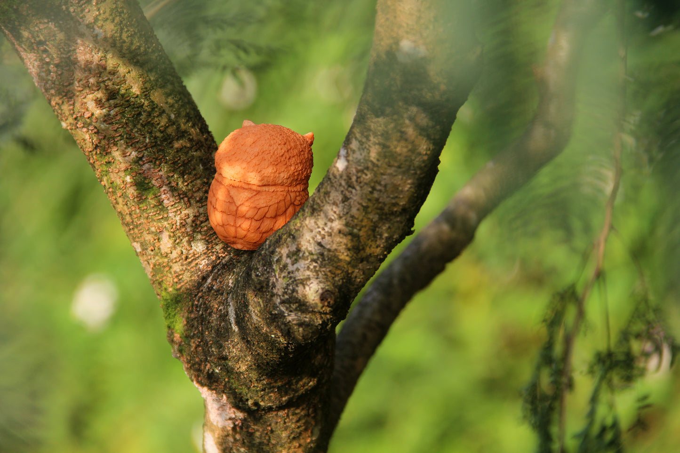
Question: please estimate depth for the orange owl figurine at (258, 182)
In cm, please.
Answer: Close to 27.9 centimeters.

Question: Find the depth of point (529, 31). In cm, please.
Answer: Its depth is about 28.5 centimeters.

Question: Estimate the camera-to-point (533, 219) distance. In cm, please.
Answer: Around 28.8 centimeters.

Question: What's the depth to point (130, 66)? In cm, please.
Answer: 28.3 centimeters, roughly.

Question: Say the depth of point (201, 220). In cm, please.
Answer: It's about 29.7 centimeters away.

